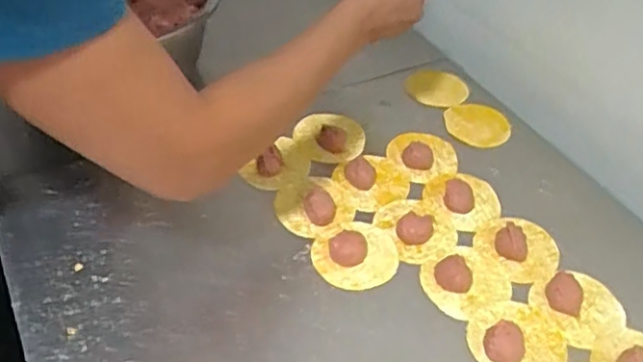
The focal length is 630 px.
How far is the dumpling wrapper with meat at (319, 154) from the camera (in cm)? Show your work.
Endpoints: (292, 138), (365, 138)
Real size ≈ 8.4 cm
Size in the image = 365 - 292 = 73 px
Distance from the camera = focal length * real size / size in the image = 630 * 8.4 / 73 = 72.5 cm
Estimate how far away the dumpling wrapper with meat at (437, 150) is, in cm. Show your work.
Endpoints: (386, 157), (457, 157)
Real size ≈ 8.2 cm
Size in the image = 457 - 386 = 71 px
Distance from the camera = focal length * real size / size in the image = 630 * 8.2 / 71 = 72.8 cm
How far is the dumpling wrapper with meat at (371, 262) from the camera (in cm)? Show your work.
Endpoints: (310, 256), (398, 256)
Real size ≈ 8.6 cm
Size in the image = 398 - 310 = 88 px
Distance from the camera = focal length * real size / size in the image = 630 * 8.6 / 88 = 61.6 cm
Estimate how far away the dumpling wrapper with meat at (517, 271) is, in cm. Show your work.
Endpoints: (493, 220), (554, 271)
Real size ≈ 8.0 cm
Size in the image = sqrt((554 - 493)^2 + (271 - 220)^2) = 80 px
Distance from the camera = focal length * real size / size in the image = 630 * 8.0 / 80 = 63.0 cm
